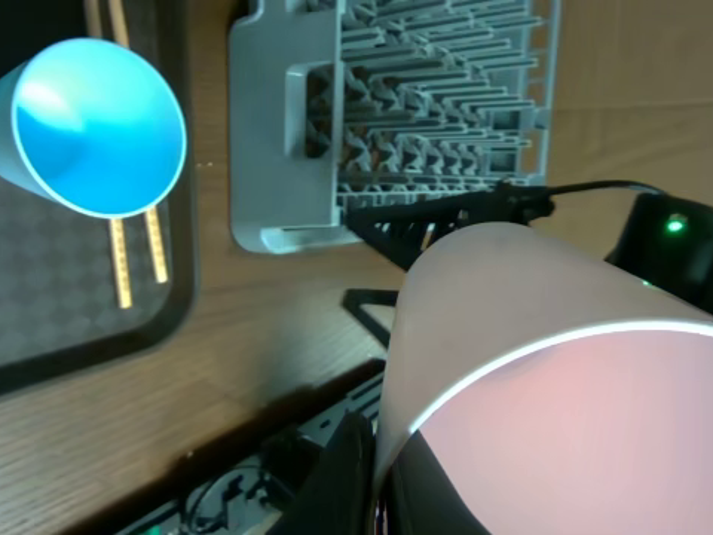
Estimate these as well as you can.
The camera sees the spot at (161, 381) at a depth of 0.357m.
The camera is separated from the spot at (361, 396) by 0.540m.
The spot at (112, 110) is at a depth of 0.260m.
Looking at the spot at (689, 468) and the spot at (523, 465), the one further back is the spot at (523, 465).
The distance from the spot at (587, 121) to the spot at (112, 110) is 0.696m.
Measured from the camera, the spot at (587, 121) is 0.734m away.
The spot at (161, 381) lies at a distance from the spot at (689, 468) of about 0.339m.
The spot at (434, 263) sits 0.118m from the camera.
